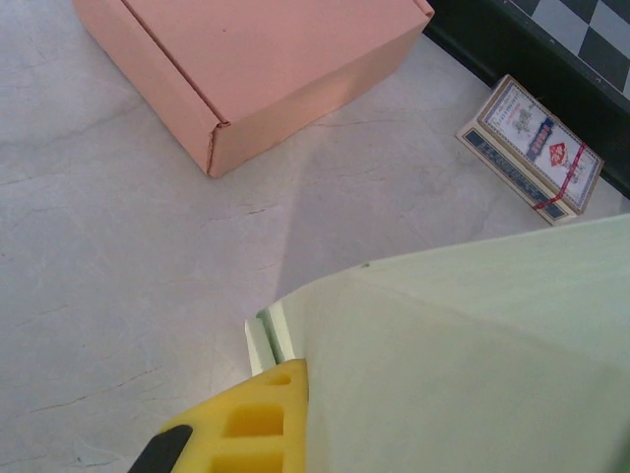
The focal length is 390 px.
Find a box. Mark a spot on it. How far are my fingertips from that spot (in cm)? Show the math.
Where the fingertips would meet: at (312, 384), depth ≈ 9.3 cm
Box: at (526, 145), depth ≈ 23.8 cm
Forward = object depth − fingertip depth = 23.8 − 9.3 = 14.5 cm
Right of the fingertips ≈ 13.4 cm
Down from the fingertips ≈ -9.2 cm
Distance = √(forward² + right² + down²) = √(14.5² + 13.4² + (-9.2)²) = 21.8 cm
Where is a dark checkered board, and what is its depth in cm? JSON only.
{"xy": [592, 29], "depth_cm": 26.6}
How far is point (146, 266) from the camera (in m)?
0.162
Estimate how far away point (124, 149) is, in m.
0.175
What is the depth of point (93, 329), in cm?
14.8
